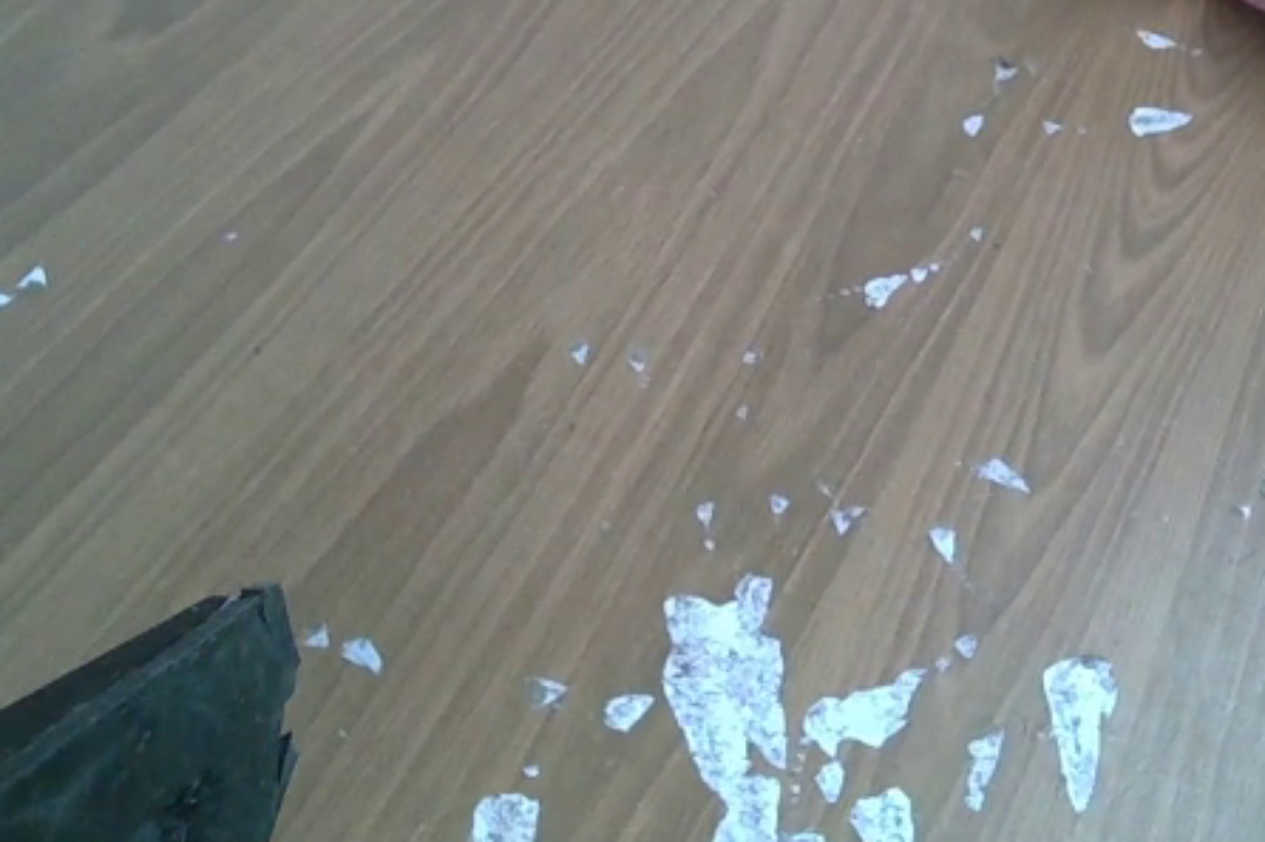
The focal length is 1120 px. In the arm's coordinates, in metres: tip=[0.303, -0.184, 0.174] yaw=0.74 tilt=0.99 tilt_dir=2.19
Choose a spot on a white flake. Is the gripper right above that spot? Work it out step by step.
White flake: pixel (1079, 687)
Spot straight below the gripper: (674, 810)
Error right in the picture ≈ 0.094 m
Error up in the picture ≈ 0.027 m
Picture right, in the arm's axes = (cos(yaw), sin(yaw)) = (cos(0.74), sin(0.74)) = (0.738, 0.674)
Picture up, in the arm's axes = (-sin(yaw), cos(yaw)) = (-0.674, 0.738)
Move = error right · picture right + error up · picture up = 0.094 · (0.738, 0.674) + 0.027 · (-0.674, 0.738) = (0.051, 0.083) m
Goal = tip + move = (0.303, -0.184) + (0.051, 0.083) = (0.354, -0.101) m
Length of the move = √(0.051² + 0.083²) = 0.097 m
Lined up (within 0.02 m)? 0.097 ≥ 0.02, so no
